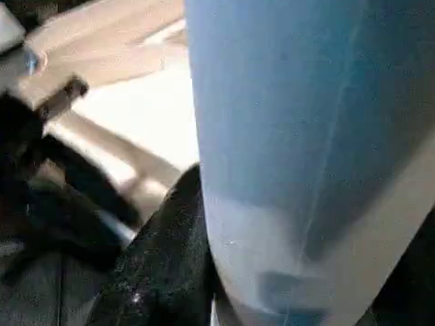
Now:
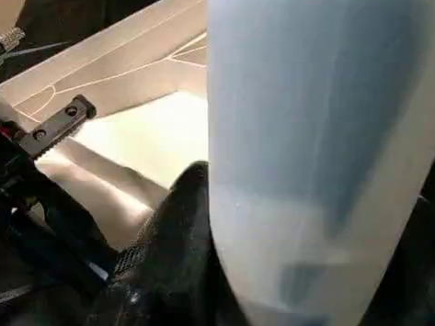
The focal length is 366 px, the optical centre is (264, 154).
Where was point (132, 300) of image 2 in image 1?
on the gripper
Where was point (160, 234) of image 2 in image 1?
on the gripper
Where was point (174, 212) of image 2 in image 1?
on the gripper
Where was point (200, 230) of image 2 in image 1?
on the gripper
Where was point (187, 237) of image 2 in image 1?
on the gripper
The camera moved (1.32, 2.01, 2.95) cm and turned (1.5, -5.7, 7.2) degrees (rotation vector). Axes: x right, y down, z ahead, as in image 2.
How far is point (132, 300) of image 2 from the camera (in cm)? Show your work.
In image 1: it moves with the camera, so can't triangulate
Depth by eye ≈ 5.4 cm
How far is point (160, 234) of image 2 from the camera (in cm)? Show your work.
In image 1: it moves with the camera, so can't triangulate
Depth by eye ≈ 6.6 cm
